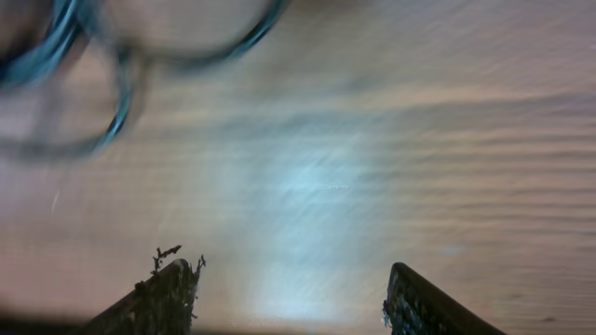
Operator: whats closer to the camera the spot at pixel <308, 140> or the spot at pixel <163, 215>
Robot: spot at pixel <308, 140>
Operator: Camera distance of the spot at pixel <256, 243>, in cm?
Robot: 18.3
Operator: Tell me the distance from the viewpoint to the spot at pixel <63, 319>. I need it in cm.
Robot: 24.4
